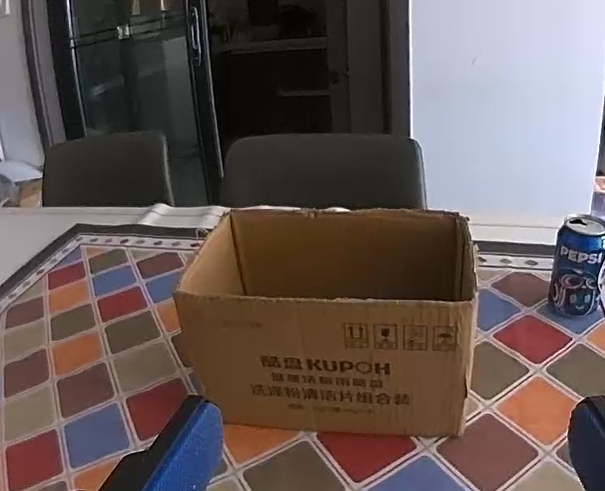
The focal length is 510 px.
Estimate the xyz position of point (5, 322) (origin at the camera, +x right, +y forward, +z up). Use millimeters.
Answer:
(-445, 653, -107)

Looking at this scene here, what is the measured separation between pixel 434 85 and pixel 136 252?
1.022 m

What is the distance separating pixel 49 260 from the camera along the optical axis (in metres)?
0.817

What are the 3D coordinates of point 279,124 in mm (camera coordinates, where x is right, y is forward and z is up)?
(-185, 3673, 885)

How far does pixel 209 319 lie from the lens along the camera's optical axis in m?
0.386

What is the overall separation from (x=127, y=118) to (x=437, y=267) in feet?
5.887

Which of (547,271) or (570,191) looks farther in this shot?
(570,191)

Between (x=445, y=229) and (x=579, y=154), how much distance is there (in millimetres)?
1192

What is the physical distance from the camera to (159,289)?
0.692 meters

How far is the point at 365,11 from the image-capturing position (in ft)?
5.099

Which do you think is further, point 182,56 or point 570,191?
point 182,56

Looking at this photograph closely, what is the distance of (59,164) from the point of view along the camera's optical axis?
3.682 ft

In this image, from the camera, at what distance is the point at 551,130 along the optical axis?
137.5 centimetres

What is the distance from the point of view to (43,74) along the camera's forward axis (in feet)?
6.125

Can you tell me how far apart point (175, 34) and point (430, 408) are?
5.661 ft

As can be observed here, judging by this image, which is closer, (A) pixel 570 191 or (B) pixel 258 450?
(B) pixel 258 450

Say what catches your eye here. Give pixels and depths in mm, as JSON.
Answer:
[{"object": "blue Pepsi can", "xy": [582, 268], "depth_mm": 490}, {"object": "open brown cardboard box", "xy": [330, 325], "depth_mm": 362}]

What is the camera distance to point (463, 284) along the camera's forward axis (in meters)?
0.420
